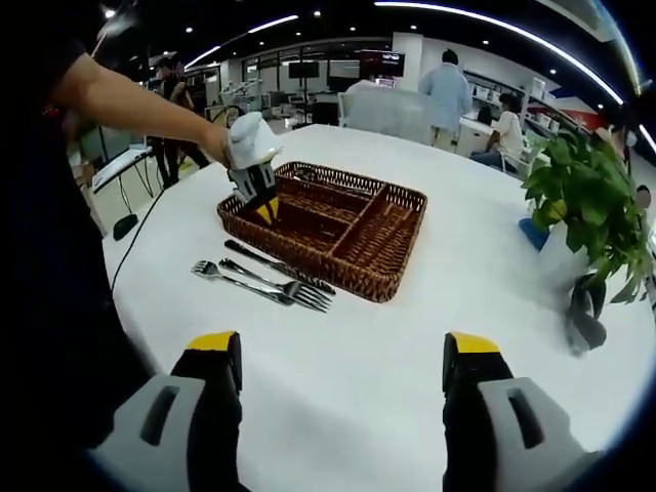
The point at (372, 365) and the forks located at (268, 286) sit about 7 in from each other.
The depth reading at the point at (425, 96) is 33 in.
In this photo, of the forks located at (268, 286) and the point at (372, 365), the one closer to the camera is the point at (372, 365).
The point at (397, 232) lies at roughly 16 in from the camera.
